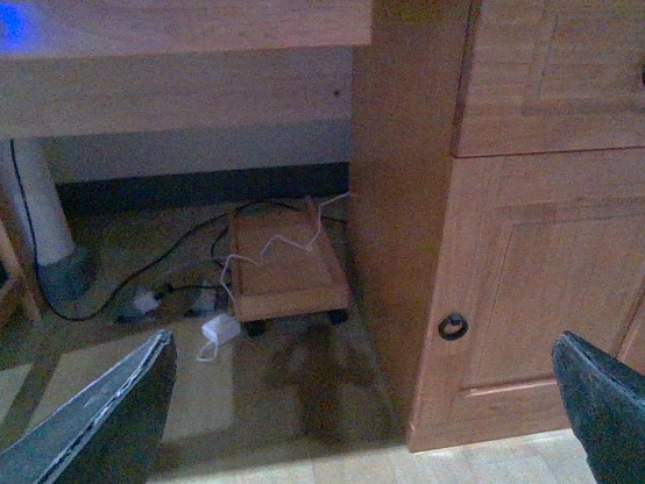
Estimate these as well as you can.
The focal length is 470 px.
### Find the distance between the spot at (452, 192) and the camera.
20.8 inches.

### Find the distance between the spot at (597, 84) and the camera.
19.0 inches.

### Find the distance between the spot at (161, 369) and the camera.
3.6 inches.

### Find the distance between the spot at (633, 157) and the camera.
21.3 inches.

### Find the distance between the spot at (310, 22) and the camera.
15.7 inches.

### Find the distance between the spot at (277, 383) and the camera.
35.7 inches.

